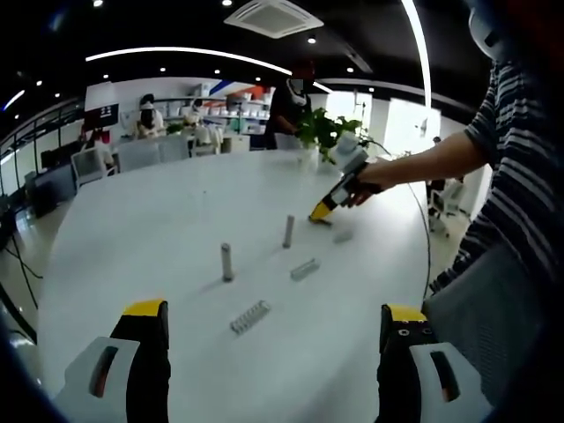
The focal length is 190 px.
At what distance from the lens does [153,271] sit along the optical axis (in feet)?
0.763

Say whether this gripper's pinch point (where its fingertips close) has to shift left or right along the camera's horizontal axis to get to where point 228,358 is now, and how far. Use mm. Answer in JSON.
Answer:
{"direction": "left", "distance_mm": 55}

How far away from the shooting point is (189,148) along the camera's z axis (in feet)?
8.216

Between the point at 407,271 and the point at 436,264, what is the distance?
6.596ft

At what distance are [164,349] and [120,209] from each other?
523mm

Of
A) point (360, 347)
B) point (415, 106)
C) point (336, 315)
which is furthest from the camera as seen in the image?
point (415, 106)

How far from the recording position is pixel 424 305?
21.2cm

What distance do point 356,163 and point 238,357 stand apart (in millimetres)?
372

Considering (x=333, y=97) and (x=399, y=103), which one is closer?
(x=399, y=103)

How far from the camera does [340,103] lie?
4658mm

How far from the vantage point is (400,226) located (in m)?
0.442

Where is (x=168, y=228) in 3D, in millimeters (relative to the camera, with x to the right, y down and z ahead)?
(-229, 19, 340)

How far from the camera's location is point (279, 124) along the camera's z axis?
4.619 feet

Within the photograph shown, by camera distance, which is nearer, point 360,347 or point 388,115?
point 360,347

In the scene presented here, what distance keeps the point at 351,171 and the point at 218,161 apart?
2.543ft

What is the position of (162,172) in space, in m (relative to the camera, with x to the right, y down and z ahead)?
(-0.536, -0.217, 0.721)

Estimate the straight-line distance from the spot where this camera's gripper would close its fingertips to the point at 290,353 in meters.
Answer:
0.094

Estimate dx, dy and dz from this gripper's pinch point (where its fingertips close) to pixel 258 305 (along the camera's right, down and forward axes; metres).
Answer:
(-0.029, 0.047, 0.097)

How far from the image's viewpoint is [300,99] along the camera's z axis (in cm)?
128.2

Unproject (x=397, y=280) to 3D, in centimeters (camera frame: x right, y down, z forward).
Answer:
(20.5, 10.6, 26.2)

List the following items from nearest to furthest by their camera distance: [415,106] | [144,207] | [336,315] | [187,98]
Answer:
[336,315] → [144,207] → [415,106] → [187,98]

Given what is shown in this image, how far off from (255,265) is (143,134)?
2424 mm

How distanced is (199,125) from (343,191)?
399.2cm

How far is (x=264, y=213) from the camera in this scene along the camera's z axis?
0.440 m

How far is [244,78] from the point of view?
4.375 meters

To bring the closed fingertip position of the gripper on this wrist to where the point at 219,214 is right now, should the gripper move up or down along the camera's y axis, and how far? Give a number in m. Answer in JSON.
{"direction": "up", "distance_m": 0.070}
